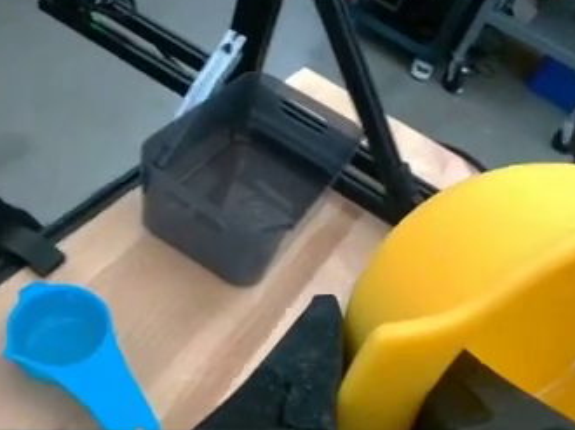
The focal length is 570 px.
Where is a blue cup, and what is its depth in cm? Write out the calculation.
Pixel: (63, 347)
Edge pixels: (17, 302), (144, 394)
Apparent size = √((144 - 17)² + (394 - 302)²) = 157 px
Physical size ≈ 11.2 cm
Depth = focal length · physical size / apparent size = 570 · 11.2 / 157 = 40.7 cm
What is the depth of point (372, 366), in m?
0.073
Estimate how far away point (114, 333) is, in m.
0.393
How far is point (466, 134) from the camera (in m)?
2.549
